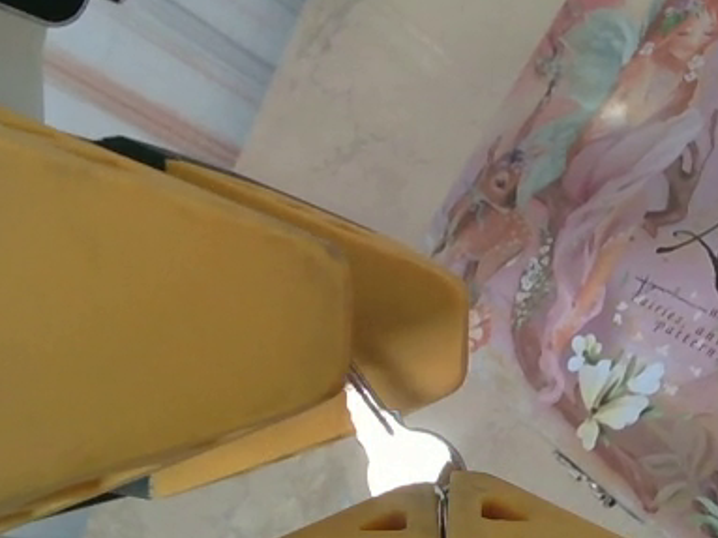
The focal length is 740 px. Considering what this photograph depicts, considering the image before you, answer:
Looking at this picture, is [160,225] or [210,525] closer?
[160,225]

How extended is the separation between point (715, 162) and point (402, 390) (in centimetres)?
16.0

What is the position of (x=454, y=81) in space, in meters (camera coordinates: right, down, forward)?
(0.066, -0.129, 0.502)

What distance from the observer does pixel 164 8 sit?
29.69 inches

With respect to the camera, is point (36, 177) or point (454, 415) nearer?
point (36, 177)

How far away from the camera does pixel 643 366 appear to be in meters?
0.209

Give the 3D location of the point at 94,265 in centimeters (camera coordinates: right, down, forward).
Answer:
(-2.3, 0.0, 6.8)

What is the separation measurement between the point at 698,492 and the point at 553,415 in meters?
0.053

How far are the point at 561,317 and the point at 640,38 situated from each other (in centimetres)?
10.9

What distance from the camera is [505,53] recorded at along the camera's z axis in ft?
1.536

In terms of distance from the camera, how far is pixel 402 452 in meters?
0.102

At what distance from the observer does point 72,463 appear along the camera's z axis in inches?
2.64

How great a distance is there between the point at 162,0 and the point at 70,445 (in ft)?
2.494

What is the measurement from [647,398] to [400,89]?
1.294 feet

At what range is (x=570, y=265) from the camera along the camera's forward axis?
9.68 inches

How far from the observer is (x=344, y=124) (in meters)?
0.598

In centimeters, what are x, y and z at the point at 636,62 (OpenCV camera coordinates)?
(10.1, -7.5, 25.6)

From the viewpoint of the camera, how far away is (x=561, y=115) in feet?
0.906

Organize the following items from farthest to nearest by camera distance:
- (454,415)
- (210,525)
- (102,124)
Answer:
(102,124) > (210,525) > (454,415)

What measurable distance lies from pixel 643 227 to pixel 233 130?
0.637 metres

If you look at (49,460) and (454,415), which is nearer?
(49,460)

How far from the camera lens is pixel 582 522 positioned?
0.078m

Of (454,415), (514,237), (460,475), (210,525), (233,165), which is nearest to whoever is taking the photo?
(460,475)
